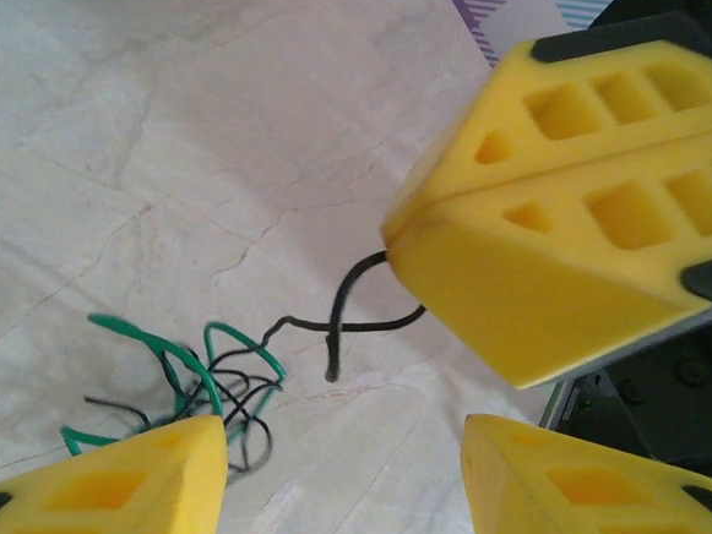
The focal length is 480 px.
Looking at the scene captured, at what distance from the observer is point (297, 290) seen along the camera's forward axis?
27.3 centimetres

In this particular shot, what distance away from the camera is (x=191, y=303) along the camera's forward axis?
9.00 inches

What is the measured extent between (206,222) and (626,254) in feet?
0.711

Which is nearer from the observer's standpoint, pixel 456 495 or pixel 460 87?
pixel 456 495

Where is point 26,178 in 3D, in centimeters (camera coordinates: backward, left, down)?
(-19.6, 13.9, -3.8)

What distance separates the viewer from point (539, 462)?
72 mm

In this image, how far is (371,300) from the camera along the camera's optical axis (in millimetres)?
310

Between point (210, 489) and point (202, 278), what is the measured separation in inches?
6.44

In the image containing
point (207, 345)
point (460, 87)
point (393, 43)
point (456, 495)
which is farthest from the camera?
point (460, 87)

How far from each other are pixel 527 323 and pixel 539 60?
0.141 feet

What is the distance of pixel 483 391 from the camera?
1.171 ft

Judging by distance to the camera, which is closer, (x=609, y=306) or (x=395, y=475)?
(x=609, y=306)

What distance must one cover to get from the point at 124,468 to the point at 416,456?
0.248 meters

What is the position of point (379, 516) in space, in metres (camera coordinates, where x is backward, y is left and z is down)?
(-0.260, -0.012, 0.134)

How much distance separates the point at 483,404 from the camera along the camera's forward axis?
35.2 centimetres

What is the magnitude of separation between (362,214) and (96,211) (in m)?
0.170

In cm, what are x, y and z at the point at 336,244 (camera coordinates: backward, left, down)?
(-30.5, 1.3, -1.4)

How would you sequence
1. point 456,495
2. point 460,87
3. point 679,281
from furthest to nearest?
point 460,87
point 456,495
point 679,281

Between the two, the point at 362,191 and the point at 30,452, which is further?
the point at 362,191

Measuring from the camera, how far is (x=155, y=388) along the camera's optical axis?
205 millimetres

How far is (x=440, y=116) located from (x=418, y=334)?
0.224 metres

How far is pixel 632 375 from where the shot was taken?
120mm

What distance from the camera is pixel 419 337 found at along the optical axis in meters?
0.329
